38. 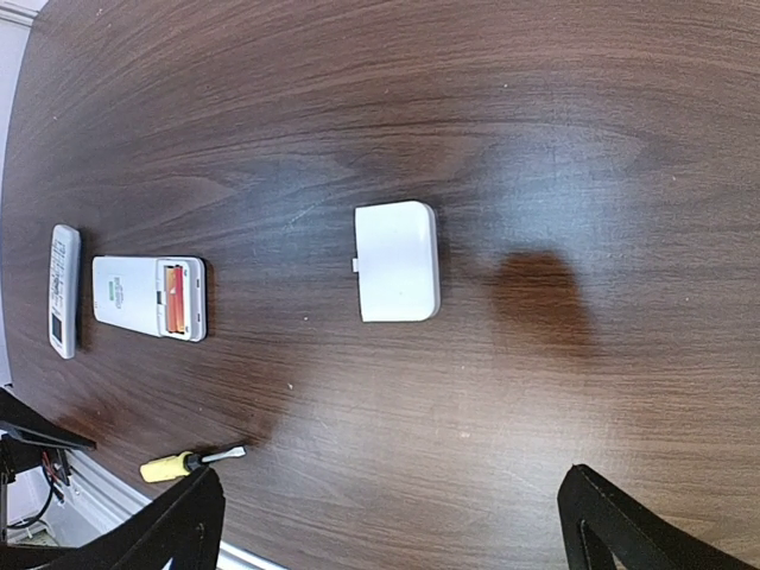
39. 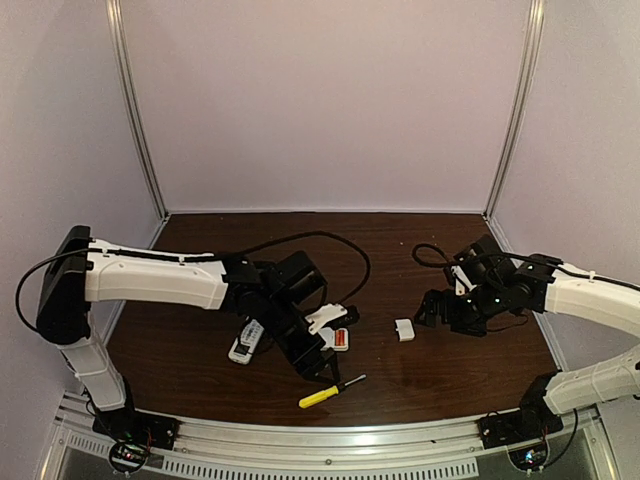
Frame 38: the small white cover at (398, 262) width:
41 mm.
